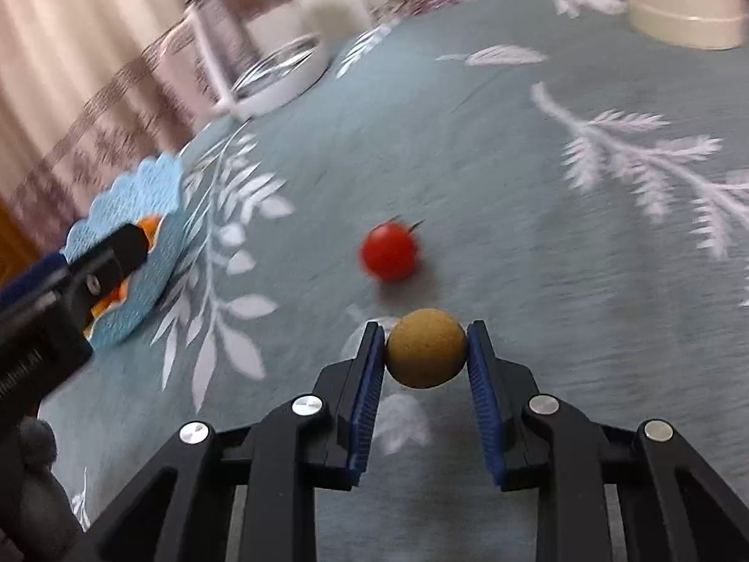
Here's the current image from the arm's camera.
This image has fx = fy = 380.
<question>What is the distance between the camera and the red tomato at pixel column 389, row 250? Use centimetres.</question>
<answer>17.3cm or so.</answer>
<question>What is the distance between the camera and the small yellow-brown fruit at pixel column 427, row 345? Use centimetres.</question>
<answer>11.2cm or so.</answer>
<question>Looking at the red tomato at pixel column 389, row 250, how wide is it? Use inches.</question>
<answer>Roughly 1.1in.</answer>
